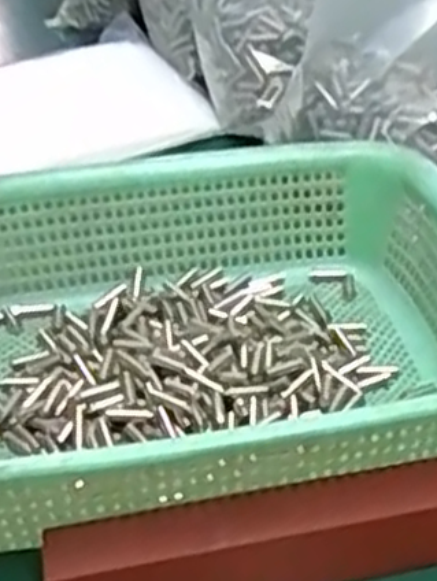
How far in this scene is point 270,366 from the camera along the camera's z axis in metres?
0.452

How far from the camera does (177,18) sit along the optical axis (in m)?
0.778

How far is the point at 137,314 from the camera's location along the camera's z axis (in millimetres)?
503

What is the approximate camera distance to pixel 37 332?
0.510 meters

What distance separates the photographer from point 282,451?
373mm

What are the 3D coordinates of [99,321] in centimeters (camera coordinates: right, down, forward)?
(-6.3, 1.7, 50.9)

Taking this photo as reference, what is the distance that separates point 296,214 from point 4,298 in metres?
0.168

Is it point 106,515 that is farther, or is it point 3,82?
point 3,82

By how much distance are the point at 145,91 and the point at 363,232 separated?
0.326 meters

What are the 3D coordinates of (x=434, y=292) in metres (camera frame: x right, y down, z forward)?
(0.111, 0.001, 0.481)

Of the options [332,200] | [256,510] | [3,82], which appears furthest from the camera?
[3,82]

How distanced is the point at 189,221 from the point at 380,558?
0.227 metres

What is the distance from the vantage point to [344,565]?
0.380 meters

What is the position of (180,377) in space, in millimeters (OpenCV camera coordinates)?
(-18, 41, 449)

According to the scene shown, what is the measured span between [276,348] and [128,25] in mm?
461

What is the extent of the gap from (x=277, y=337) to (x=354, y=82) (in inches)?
7.61

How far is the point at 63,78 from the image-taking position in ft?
2.575

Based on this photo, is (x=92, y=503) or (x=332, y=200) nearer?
(x=92, y=503)

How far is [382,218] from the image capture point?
1.724ft

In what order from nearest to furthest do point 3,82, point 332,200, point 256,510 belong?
point 256,510 → point 332,200 → point 3,82

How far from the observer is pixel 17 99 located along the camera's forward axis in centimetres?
78.0

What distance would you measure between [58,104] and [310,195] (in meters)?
0.333
